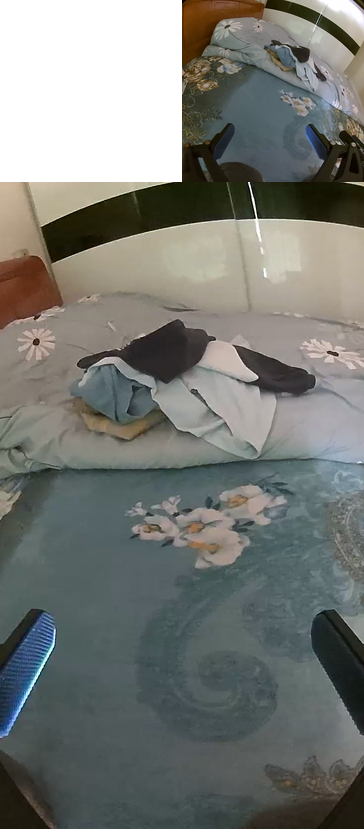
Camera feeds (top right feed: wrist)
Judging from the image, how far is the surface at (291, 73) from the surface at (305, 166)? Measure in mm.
508
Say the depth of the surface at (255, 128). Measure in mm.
295
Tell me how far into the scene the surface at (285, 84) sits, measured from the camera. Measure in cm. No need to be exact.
52
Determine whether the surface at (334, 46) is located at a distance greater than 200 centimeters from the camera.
Nope.
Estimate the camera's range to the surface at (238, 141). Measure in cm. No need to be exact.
24
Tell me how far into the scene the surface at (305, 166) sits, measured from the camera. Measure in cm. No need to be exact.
23
